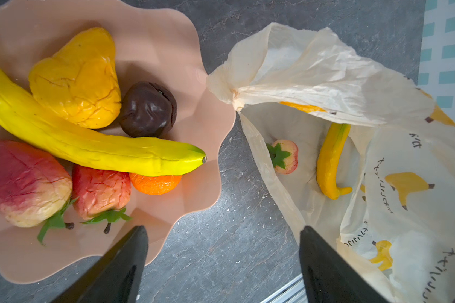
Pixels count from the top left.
sideways + vertical offset from gripper axis to the pink dish near (154,32)
64 millimetres left and 90 millimetres up
How far should I advance the hand so its fingertips are level with the orange near (154,183)?
90 millimetres
Tell me how to nudge the arm so it's aiming right at the long banana near (69,137).
134 millimetres left and 12 millimetres up
Is it the slim banana near (330,159) or the large strawberry near (26,182) that's closer to the gripper fingers?
the large strawberry
Along the gripper's axis, how far is the pink dish near (154,32) ahead of the jaws?
143 millimetres
how far sideways is the smaller strawberry near (100,191) from the tool tip
114 millimetres left
left or right to line up w/ the bagged strawberry near (285,156)?
right
